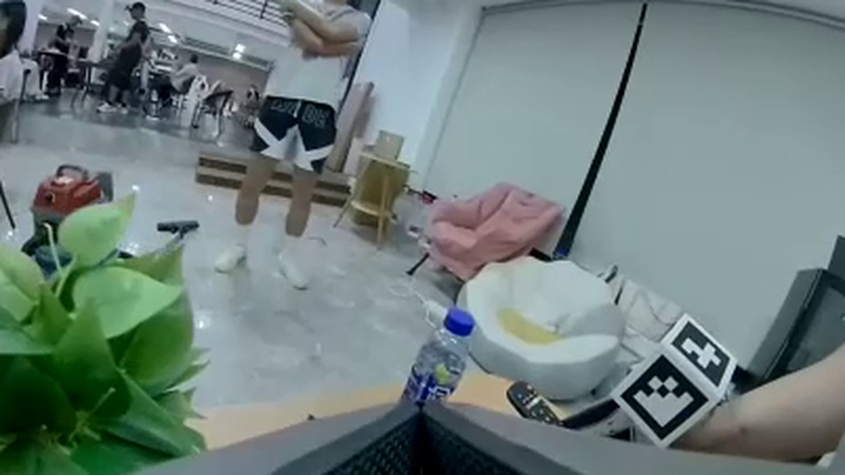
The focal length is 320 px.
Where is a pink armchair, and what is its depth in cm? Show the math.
Location: (495, 228)
Edge pixels: (430, 246), (561, 210)
Size in pixels = sqrt((561 - 430)^2 + (246 - 210)^2) = 136 px
Real size: about 94.8 cm
Depth = focal length * real size / size in pixels = 320 * 94.8 / 136 = 223.1 cm
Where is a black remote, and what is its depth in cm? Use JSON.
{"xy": [524, 396], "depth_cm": 35.5}
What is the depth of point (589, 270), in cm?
206.4
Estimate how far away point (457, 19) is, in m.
2.953
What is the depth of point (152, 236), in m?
1.520
